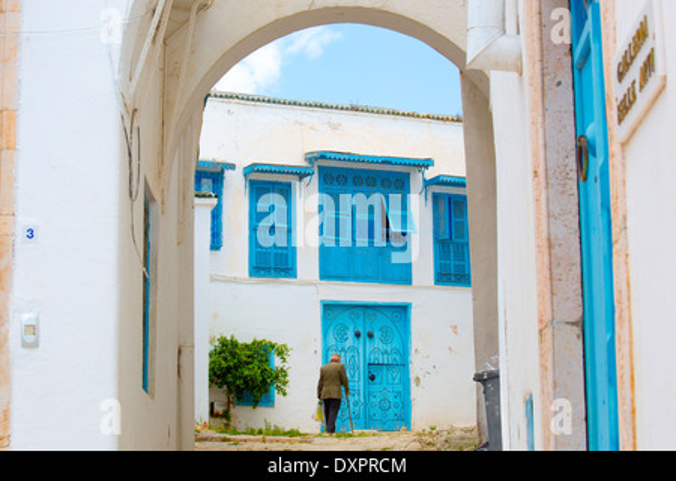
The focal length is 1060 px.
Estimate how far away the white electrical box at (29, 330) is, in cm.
578.5
